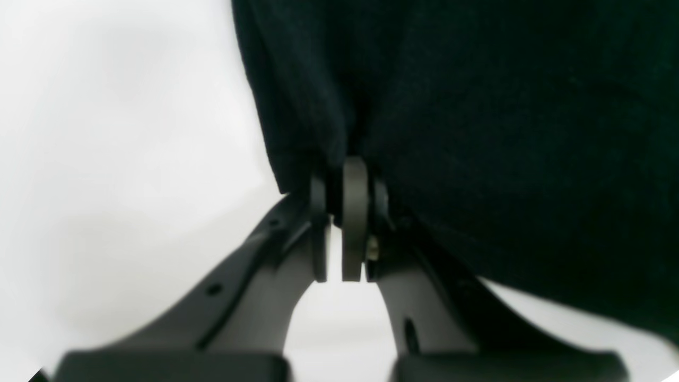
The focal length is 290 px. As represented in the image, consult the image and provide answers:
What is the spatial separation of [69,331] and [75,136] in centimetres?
15.8

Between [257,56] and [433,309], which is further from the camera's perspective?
[257,56]

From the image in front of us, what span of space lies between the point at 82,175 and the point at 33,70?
0.048m

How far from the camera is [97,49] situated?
0.112 m

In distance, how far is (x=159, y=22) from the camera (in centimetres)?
10.3

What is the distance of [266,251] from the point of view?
0.238ft

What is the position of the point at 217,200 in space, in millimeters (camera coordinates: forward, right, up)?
(130, -58, -3)

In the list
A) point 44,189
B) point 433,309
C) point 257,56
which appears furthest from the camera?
point 44,189

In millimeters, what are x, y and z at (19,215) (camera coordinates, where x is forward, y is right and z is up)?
(162, -187, -12)

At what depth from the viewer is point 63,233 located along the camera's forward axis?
0.160m

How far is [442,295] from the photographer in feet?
0.199

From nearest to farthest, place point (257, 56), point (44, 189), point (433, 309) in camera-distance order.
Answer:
point (433, 309) → point (257, 56) → point (44, 189)

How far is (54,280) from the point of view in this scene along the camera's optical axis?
0.180m

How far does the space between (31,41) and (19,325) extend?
8.52 inches

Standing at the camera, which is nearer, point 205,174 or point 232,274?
point 232,274

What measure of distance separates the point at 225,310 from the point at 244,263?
0.014 m

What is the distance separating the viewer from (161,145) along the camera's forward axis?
124 millimetres

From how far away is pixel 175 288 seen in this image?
159mm

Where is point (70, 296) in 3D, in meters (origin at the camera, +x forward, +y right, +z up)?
(0.183, -0.177, -0.066)

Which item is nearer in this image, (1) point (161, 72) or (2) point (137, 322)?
(1) point (161, 72)

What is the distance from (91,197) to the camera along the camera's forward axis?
0.145 meters

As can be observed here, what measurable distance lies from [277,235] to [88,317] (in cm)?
19.9

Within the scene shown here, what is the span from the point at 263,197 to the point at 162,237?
2.55 inches
